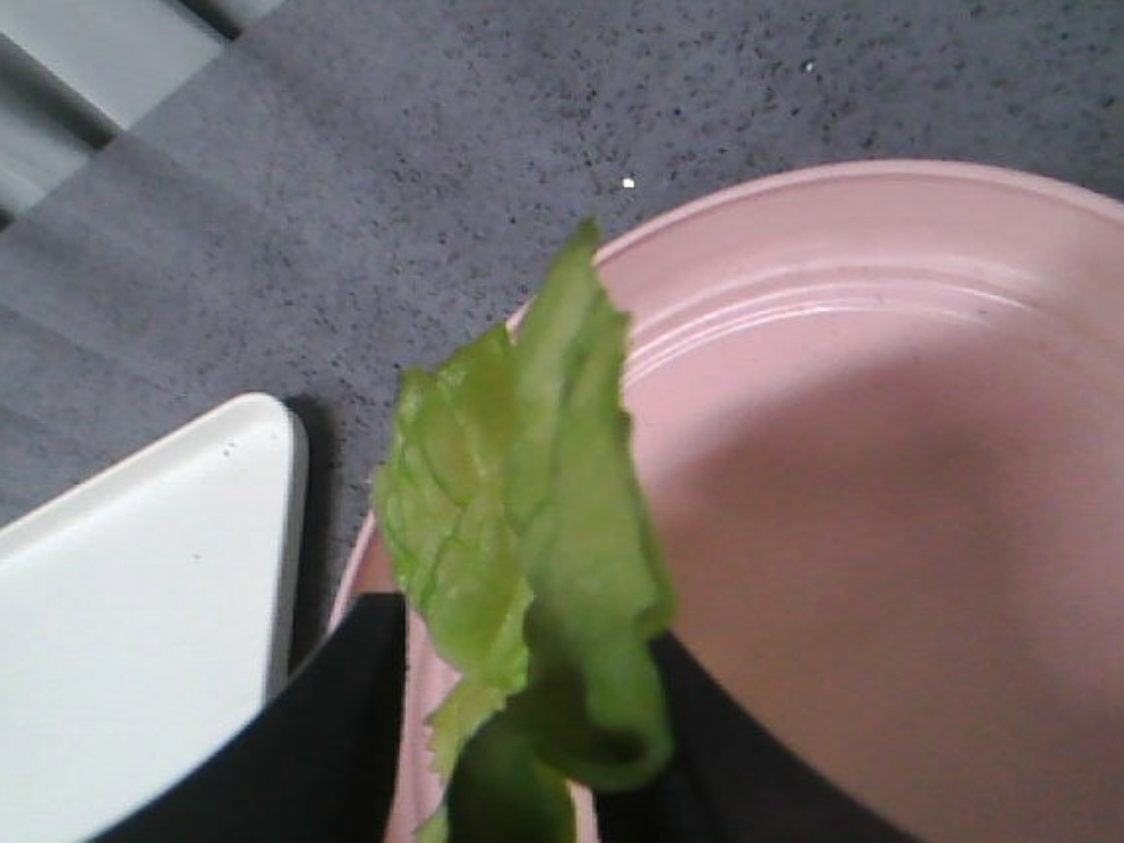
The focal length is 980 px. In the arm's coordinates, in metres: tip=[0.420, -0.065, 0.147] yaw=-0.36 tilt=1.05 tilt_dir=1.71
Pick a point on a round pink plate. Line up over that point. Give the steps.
Round pink plate: at (880, 375)
Where the gripper would land: (508, 672)
Error right in the picture: about 0.031 m
Error up in the picture: about 0.068 m
Picture right, in the arm's axes = (cos(yaw), sin(yaw)) = (cos(-0.36), sin(-0.36)) = (0.936, -0.352)
Picture up, in the arm's axes = (-sin(yaw), cos(yaw)) = (0.352, 0.936)
Move = error right * picture right + error up * picture up = 0.031 * (0.936, -0.352) + 0.068 * (0.352, 0.936) = (0.053, 0.053) m
New position = tip + move = (0.420, -0.065) + (0.053, 0.053) = (0.473, -0.012) m
Length of the move = sqrt(0.053^2 + 0.053^2) = 0.075 m
Lined up already (within 0.02 m)? 0.075 >= 0.02, so no
